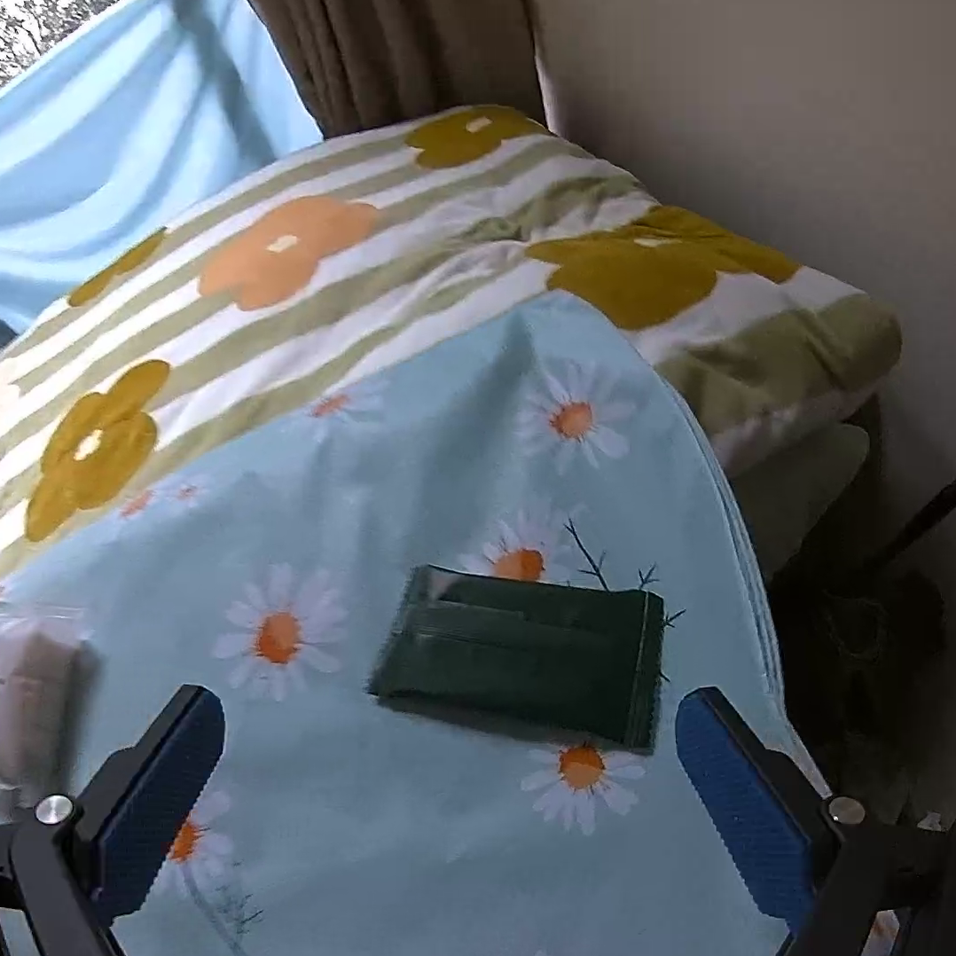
### I'm about to grab the dark green packet located at (521, 667). How wide is it in inches?
2.1 inches

### Please report the distance between the lens and the dark green packet located at (521, 667). (in inches)
6.9 inches

